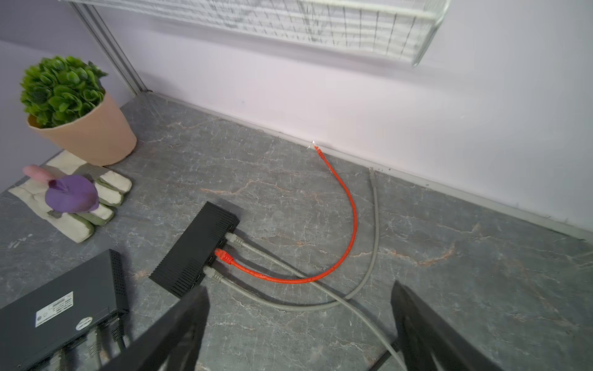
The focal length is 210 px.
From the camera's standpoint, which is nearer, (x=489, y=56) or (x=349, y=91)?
(x=489, y=56)

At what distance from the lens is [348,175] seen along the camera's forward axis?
0.448 m

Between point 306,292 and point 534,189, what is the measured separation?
0.437m

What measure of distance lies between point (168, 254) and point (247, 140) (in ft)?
0.928

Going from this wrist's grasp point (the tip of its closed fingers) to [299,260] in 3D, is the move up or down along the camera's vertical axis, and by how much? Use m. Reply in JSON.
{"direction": "down", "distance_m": 0.081}

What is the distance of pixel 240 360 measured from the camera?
0.933 ft

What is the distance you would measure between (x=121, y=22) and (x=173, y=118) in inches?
9.27

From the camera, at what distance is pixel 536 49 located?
0.829 feet

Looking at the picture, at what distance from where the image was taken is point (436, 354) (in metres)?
0.063

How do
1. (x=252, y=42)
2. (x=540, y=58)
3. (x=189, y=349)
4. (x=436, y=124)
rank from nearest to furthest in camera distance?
(x=189, y=349) → (x=540, y=58) → (x=436, y=124) → (x=252, y=42)

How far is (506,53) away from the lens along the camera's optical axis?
0.876ft

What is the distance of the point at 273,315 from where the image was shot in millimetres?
312

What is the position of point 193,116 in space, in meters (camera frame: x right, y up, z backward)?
(-0.290, 0.157, -0.571)

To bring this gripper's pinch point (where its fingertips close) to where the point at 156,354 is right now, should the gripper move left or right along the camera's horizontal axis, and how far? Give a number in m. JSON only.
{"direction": "left", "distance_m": 0.046}

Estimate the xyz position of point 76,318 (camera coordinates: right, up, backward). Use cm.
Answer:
(-31.8, -18.8, -29.7)

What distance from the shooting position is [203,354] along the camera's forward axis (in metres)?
0.289

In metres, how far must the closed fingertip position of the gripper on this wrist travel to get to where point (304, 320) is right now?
0.259

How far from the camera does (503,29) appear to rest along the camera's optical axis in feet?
0.832

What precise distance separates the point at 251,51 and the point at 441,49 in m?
0.331

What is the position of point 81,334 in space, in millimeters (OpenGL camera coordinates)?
(-306, -205, -292)

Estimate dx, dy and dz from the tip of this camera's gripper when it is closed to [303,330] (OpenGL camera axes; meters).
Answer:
(0.007, -0.155, -0.207)

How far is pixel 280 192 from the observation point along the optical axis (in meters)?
0.431

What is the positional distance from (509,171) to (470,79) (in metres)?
0.186

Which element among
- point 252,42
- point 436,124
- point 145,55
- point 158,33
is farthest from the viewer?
point 145,55

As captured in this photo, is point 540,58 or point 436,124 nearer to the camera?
point 540,58

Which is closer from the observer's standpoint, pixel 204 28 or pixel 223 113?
pixel 204 28

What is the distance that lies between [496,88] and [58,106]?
2.397 ft
